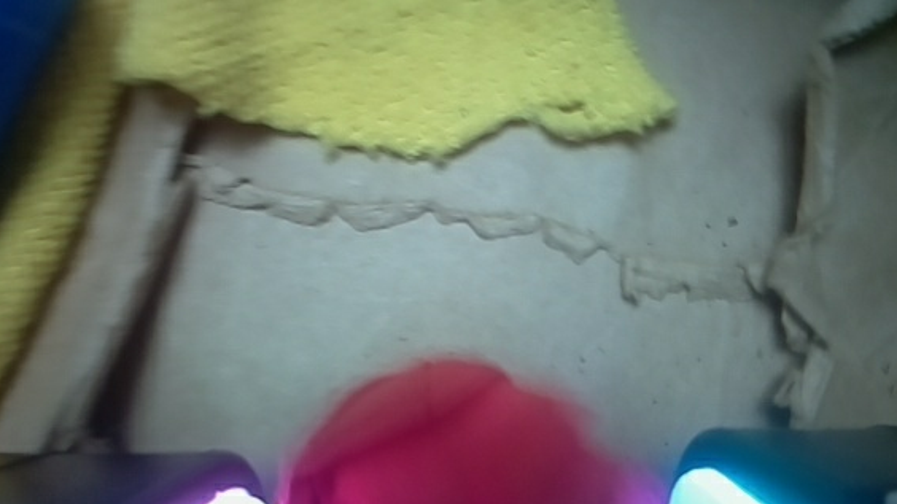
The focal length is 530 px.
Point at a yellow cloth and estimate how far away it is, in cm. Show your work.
Pixel: (393, 31)
Endpoints: (129, 34), (625, 34)
Apparent size = 625 − 129 = 496 px
Physical size ≈ 8.2 cm
Distance = focal length × physical size ÷ apparent size = 530 × 8.2 ÷ 496 = 8.8 cm
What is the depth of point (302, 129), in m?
0.091
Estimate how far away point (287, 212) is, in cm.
9.1
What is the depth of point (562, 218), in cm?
8.9
